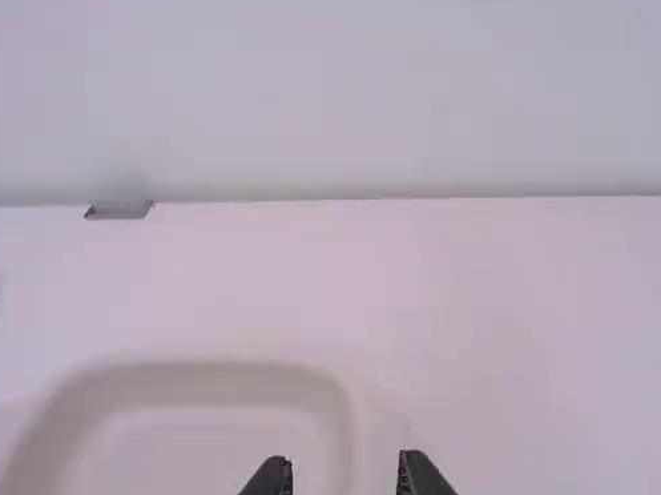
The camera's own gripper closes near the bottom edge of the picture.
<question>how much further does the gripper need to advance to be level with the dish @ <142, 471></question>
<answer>Roughly 15.3 centimeters.</answer>
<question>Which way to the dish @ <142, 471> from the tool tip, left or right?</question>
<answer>Left.</answer>
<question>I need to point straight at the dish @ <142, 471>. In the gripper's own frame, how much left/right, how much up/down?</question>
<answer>Left: 11.8 centimeters, down: 15.2 centimeters.</answer>
